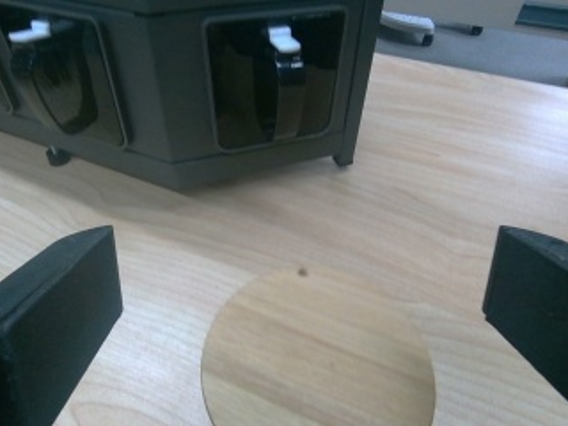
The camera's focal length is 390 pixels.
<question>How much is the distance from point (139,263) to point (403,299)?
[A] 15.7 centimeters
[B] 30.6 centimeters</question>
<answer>[A]</answer>
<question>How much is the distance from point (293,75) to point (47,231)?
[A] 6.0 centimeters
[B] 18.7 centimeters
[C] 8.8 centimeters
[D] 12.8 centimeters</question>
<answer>[B]</answer>
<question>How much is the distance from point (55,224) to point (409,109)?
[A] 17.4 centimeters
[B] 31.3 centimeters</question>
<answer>[B]</answer>
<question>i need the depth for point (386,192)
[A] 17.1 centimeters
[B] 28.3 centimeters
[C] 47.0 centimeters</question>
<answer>[B]</answer>
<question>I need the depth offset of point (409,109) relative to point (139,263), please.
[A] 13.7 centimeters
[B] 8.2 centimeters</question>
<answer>[A]</answer>
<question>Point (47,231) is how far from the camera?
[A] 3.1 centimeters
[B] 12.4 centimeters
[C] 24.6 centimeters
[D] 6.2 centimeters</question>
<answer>[C]</answer>
